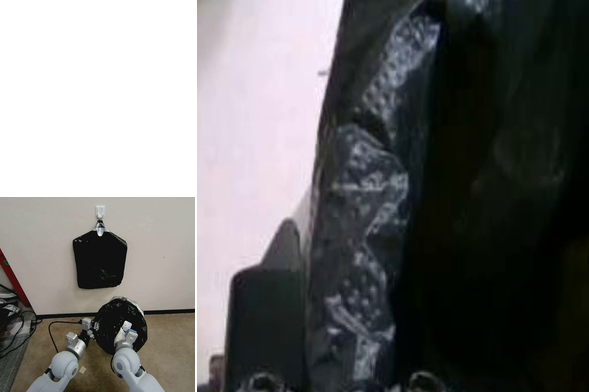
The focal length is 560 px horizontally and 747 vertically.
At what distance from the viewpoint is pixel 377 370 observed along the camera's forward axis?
10.4 cm

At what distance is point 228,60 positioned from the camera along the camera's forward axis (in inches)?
17.19

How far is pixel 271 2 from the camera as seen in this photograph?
0.443 metres

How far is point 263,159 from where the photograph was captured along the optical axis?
49.7 cm

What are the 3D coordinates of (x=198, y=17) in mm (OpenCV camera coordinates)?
(-146, -102, 407)

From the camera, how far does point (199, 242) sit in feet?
1.596

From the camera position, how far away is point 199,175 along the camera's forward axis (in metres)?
0.460

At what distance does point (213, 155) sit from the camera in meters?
0.461

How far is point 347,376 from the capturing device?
0.335ft

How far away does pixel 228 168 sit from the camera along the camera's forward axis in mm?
476
